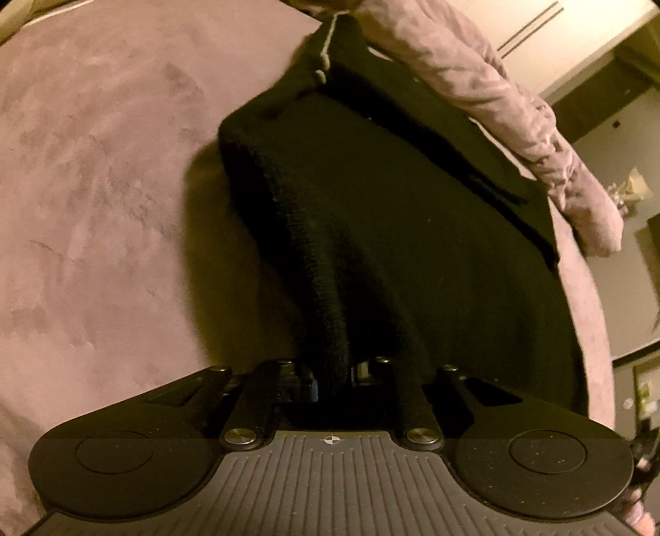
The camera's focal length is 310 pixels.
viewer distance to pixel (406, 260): 22.2cm.
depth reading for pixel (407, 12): 43.0cm.
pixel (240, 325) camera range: 16.0cm.
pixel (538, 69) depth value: 147.4cm.
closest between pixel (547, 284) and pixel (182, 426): Pixel (182, 426).
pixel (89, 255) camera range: 12.7cm.
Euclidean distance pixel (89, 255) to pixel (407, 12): 64.8cm.
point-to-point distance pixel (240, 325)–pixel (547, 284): 44.2cm.
